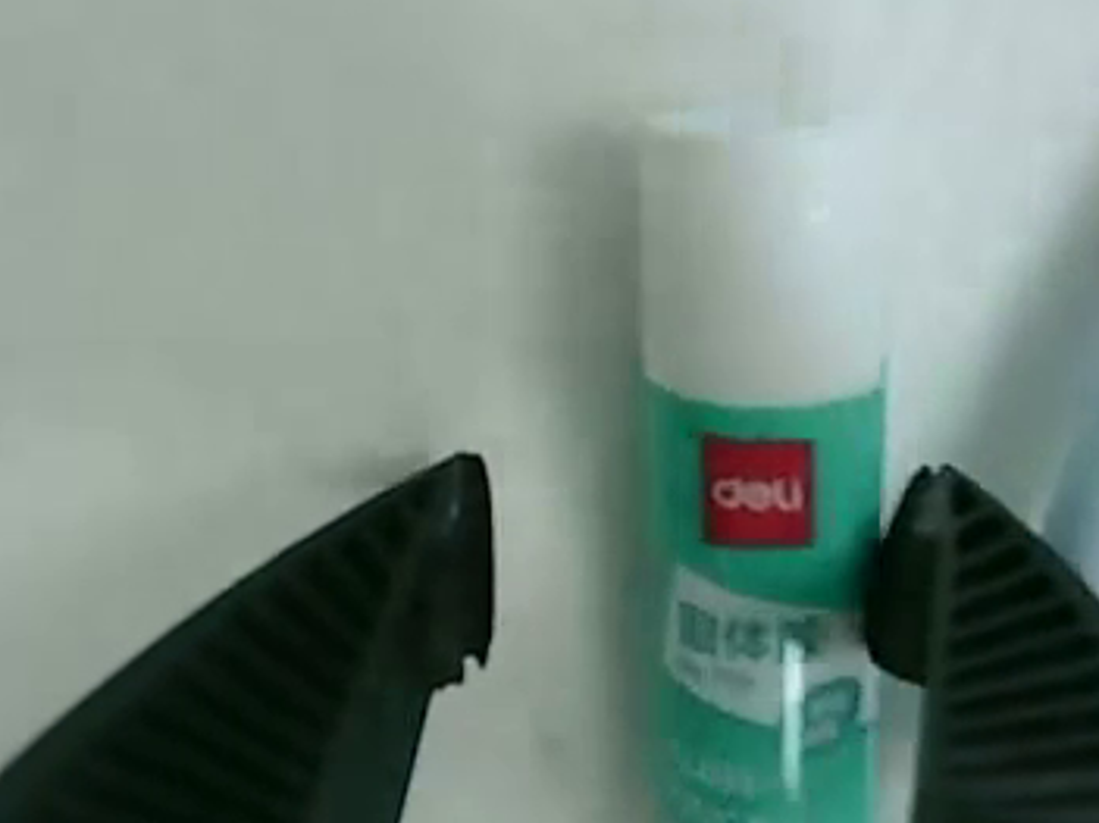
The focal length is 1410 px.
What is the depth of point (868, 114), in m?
0.131
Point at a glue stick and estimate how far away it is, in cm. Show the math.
Location: (762, 327)
Opposite edges: (652, 577), (862, 577)
Span in pixels = 862 - 652 = 210 px
Real span ≈ 1.9 cm
Depth = focal length * real span / span in pixels = 1410 * 1.9 / 210 = 12.8 cm
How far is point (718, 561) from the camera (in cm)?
12.7
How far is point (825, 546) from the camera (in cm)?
12.6
